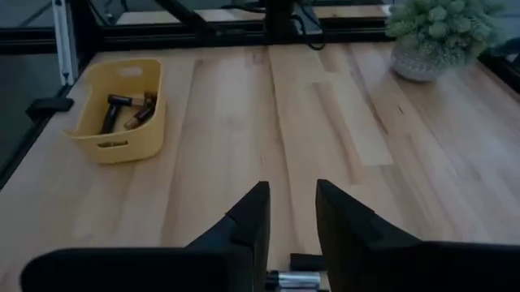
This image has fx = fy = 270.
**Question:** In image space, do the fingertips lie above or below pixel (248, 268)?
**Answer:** Above

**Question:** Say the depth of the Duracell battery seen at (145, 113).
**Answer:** 14.7 in

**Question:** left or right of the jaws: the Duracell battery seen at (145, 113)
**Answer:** Left

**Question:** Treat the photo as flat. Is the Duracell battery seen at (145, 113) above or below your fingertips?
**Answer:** Above

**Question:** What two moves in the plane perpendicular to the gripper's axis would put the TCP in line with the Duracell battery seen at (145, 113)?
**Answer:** Left: 7.0 in / down: 1.3 in

